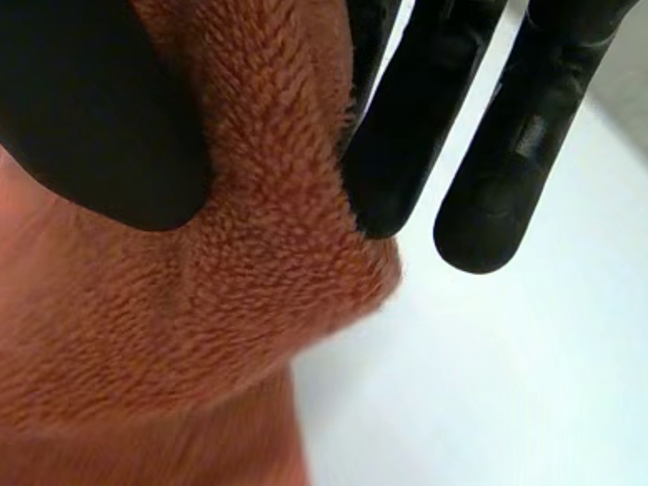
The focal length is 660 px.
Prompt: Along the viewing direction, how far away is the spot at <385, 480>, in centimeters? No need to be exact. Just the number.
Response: 31

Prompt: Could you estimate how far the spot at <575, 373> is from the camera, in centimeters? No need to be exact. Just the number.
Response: 43

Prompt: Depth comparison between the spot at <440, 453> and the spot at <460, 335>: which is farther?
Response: spot at <460, 335>

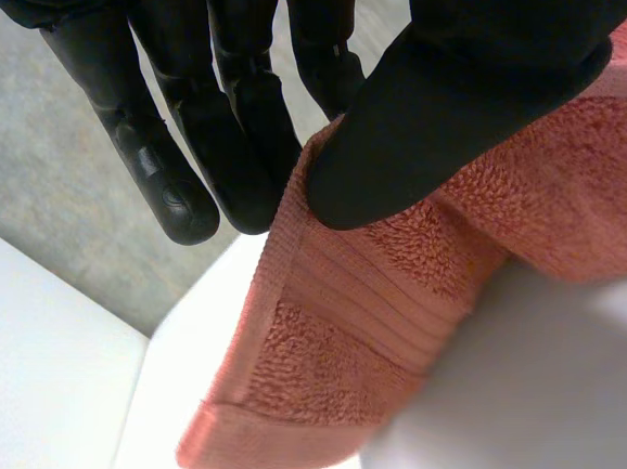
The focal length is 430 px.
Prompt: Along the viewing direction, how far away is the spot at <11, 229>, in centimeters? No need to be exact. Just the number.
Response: 59

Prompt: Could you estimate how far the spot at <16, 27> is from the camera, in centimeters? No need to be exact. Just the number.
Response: 53

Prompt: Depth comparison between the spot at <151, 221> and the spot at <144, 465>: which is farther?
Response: spot at <151, 221>

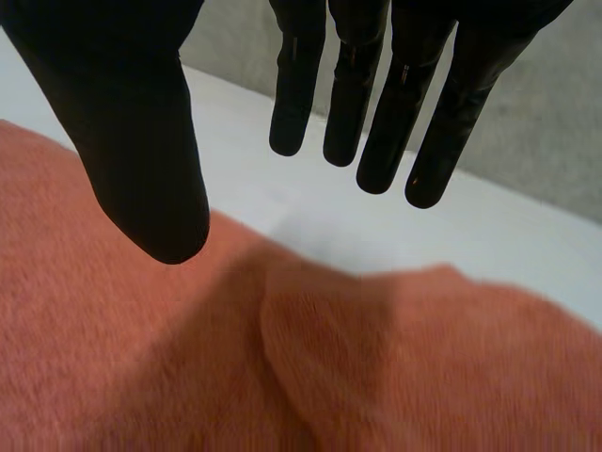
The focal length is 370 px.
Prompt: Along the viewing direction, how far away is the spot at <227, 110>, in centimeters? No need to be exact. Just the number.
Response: 51

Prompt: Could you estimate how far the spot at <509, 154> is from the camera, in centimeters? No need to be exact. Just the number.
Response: 58

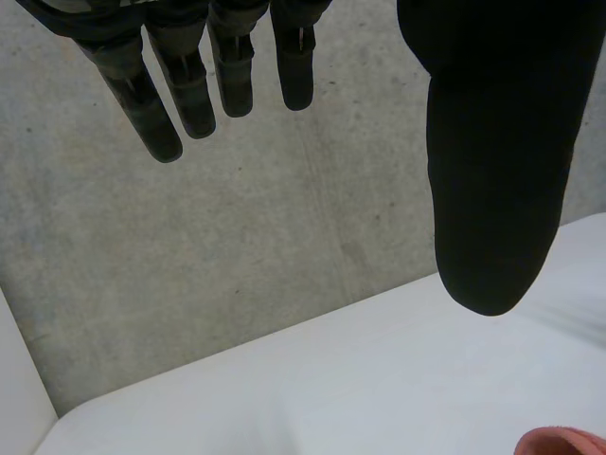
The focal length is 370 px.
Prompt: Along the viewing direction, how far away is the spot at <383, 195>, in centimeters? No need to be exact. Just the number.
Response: 75

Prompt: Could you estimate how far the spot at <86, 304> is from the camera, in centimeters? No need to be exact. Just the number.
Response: 64

